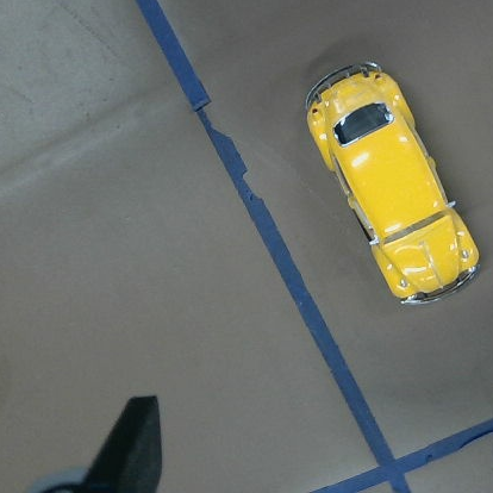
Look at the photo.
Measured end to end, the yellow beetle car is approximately 5in.
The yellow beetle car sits 10in from the camera.
